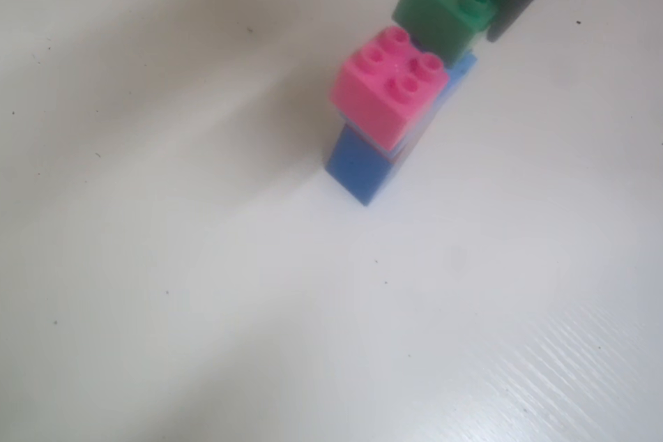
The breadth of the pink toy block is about 33 millimeters.
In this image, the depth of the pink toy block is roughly 169 millimeters.
